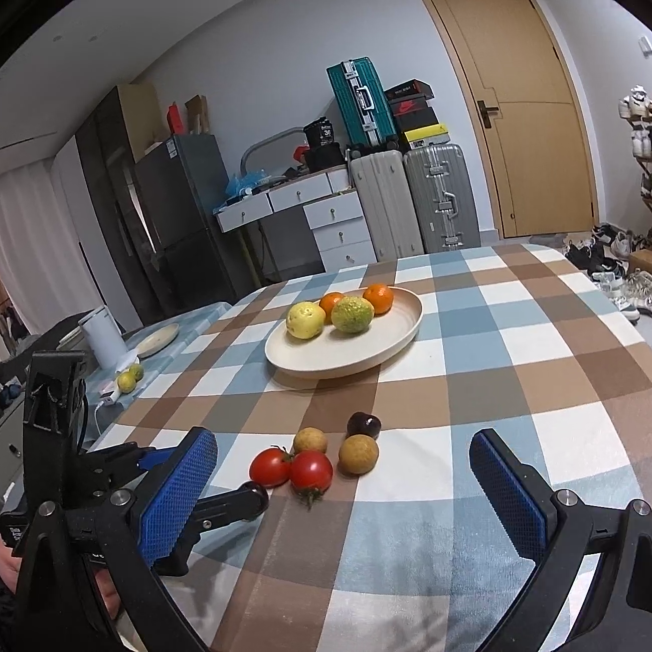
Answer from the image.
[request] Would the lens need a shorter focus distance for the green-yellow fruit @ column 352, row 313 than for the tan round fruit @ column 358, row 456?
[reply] no
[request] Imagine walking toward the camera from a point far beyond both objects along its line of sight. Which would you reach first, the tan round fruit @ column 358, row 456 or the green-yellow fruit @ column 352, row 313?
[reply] the green-yellow fruit
